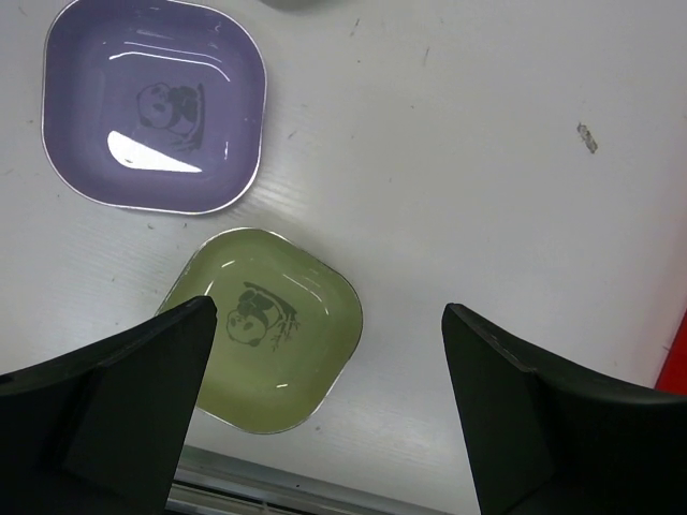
Checking: how far is the lavender dish seen at x=151, y=102 from pixel x=605, y=262?
A: 0.30m
B: 0.43m
=> B
Checking: how far is the green dish seen at x=274, y=334 from pixel x=507, y=232?
A: 0.23m
B: 0.16m
=> A
Checking: how far is pixel x=277, y=400 from pixel x=521, y=76?
A: 0.08m
B: 0.13m
C: 0.35m
D: 0.22m
=> C
